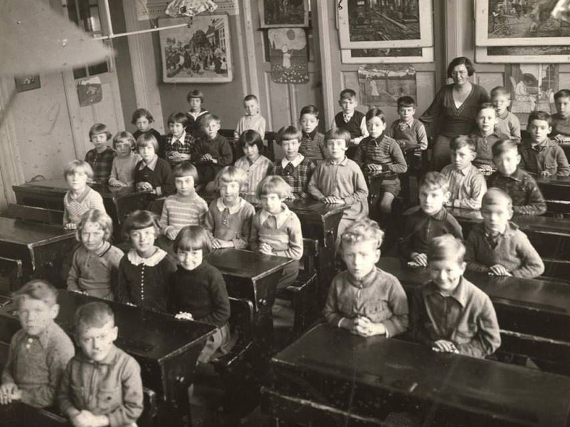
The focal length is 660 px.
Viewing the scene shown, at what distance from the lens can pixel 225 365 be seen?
2839mm

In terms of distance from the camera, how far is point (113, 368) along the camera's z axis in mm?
2124

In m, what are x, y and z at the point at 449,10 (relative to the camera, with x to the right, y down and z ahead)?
(1.30, -1.61, 5.19)

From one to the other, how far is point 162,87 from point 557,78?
376 centimetres

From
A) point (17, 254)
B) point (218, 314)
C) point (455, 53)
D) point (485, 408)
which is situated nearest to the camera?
point (485, 408)

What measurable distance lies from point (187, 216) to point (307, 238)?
722mm

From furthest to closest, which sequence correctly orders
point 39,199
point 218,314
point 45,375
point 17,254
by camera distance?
point 39,199, point 17,254, point 218,314, point 45,375

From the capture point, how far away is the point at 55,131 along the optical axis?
4619mm

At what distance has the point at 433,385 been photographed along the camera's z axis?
6.25ft

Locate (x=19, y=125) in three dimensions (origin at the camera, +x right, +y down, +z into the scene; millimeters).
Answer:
(-1358, -451, 3373)

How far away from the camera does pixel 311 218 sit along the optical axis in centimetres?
374

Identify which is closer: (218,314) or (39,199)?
(218,314)

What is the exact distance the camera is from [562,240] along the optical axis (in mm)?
3042

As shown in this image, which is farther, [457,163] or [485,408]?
[457,163]

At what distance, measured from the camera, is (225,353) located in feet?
9.50

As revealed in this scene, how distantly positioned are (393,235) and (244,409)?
220 cm

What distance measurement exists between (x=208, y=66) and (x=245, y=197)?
2694mm

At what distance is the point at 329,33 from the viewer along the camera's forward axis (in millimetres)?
5769

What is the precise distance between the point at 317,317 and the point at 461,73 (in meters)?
2.44

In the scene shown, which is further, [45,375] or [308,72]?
[308,72]

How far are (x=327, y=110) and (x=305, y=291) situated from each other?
113 inches

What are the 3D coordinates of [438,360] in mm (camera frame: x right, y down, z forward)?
(477, 457, 2029)

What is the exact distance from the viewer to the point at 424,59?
18.0ft
